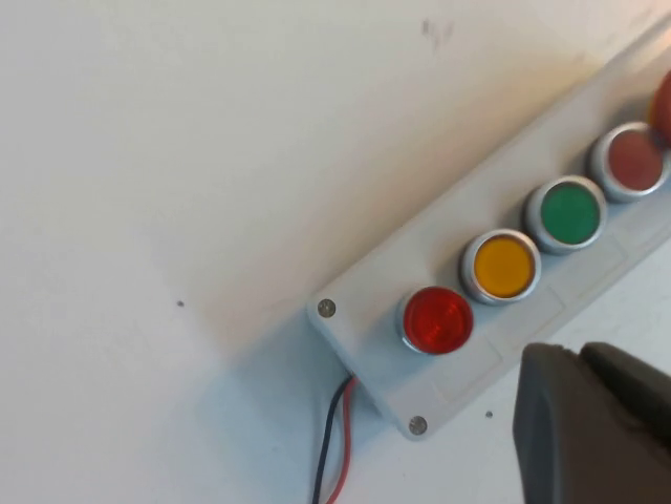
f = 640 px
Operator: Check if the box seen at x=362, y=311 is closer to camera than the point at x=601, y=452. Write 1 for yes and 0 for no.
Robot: 0
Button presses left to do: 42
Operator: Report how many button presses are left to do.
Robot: 42 button presses
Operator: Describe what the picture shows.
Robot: A light grey control box with a row of round coloured buttons and red and black wires lies on a white surface, with a dark gripper at the lower right edge.
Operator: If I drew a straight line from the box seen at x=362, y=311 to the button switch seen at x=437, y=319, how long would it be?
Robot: Approximately 1.4 in.
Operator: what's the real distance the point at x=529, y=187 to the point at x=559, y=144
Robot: Approximately 0.9 in.
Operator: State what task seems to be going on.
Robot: The gripper seems to be approaching a control panel, perhaps to press one of its buttons.
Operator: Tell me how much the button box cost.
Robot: I can't tell the price of the box from a photo.
